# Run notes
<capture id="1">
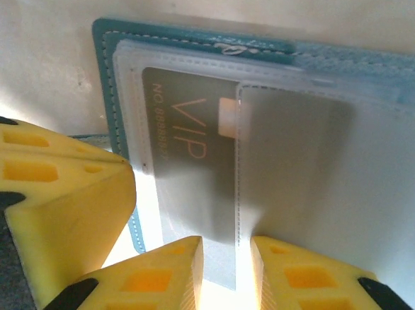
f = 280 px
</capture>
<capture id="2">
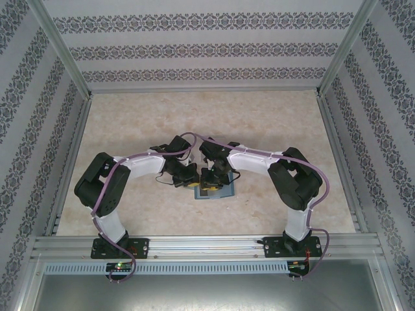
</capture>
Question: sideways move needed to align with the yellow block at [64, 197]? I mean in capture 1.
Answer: 0.03 m to the left

